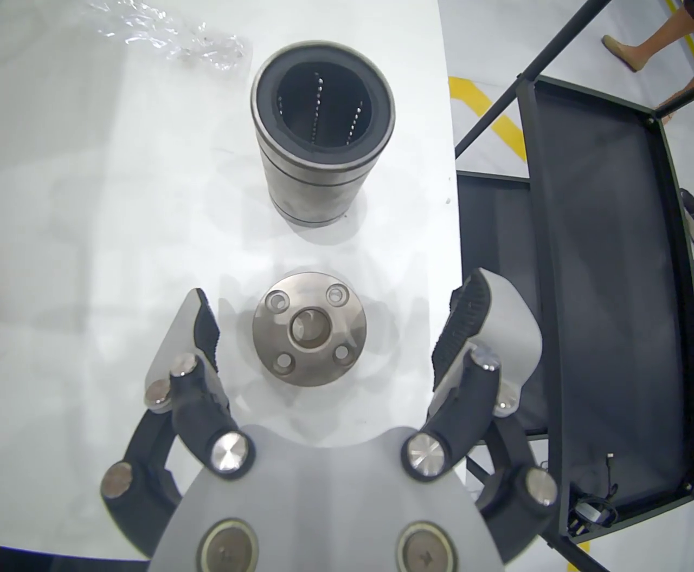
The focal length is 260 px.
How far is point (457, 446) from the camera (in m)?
0.063
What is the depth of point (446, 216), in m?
0.167
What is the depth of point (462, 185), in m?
0.774
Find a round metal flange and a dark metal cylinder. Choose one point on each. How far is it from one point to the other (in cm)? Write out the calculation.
Round metal flange: at (309, 329), depth ≈ 12.3 cm
Dark metal cylinder: at (319, 134), depth ≈ 13.1 cm
Gap across the image ≈ 9.8 cm
Depth gap = 13.1 - 12.3 = 0.8 cm
Distance = √(gap across the image² + depth gap²) = √(9.8² + 0.8²) = 9.8 cm
